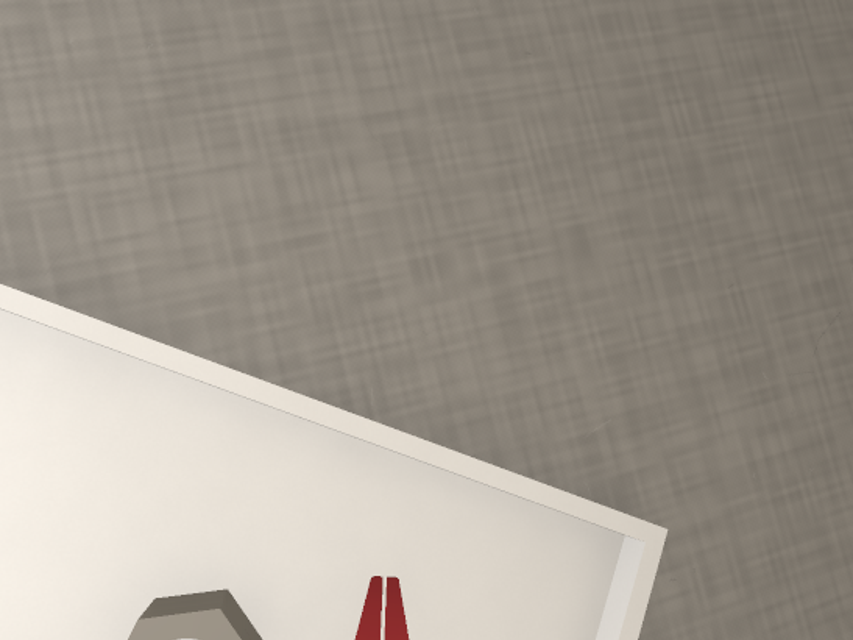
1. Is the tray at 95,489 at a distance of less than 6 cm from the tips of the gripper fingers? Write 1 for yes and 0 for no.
0
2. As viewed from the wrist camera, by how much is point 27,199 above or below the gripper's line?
Moving 9.8 cm up aligns it.
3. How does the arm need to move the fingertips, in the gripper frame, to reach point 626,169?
7.8 cm to the right, 10.7 cm up and 7.2 cm forward from the fingertips.
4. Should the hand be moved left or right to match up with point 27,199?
My answer: left.
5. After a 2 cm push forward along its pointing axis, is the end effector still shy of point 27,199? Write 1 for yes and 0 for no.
1
